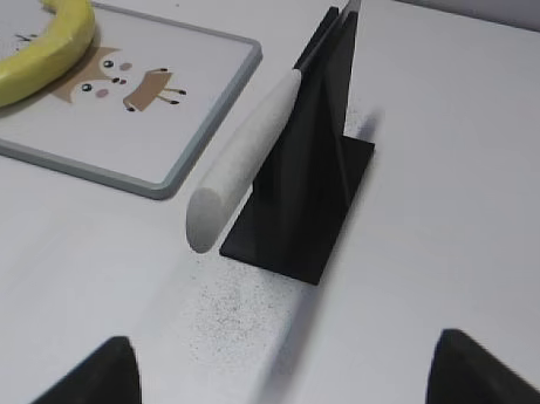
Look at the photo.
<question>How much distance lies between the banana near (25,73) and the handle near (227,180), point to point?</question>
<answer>33.3 cm</answer>
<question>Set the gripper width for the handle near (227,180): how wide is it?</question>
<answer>2.0 cm</answer>
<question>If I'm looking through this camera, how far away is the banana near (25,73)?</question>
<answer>50.4 cm</answer>
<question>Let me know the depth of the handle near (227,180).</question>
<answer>27.1 cm</answer>
